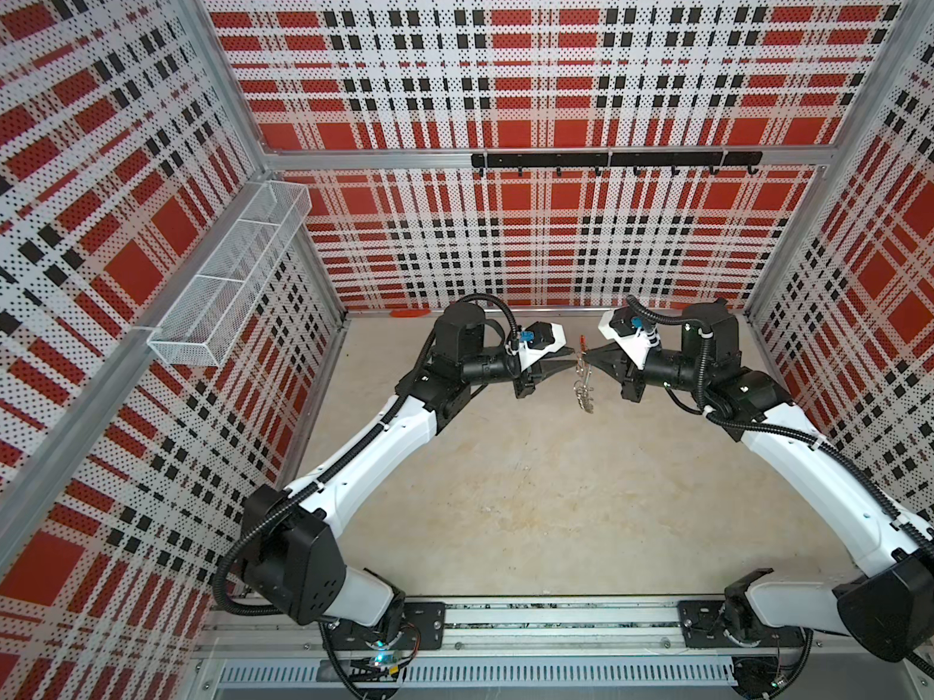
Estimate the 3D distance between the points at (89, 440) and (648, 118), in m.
1.032
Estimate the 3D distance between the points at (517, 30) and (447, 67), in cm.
14.2
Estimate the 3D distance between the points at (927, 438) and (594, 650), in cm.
66.1
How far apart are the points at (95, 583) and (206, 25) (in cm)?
87.7
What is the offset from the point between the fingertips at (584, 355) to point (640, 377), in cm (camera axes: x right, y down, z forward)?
7.2, 3.1, -6.9
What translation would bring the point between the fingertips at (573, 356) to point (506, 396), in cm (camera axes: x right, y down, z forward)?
-10.8, 6.4, -1.1
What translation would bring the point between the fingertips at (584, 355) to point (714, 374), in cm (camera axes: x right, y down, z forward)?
14.9, 2.3, -14.4
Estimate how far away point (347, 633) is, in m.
0.739
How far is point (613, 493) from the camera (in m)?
0.905
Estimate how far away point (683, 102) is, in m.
0.855
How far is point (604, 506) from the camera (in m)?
0.888
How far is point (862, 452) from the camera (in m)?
0.879
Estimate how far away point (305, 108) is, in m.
0.860
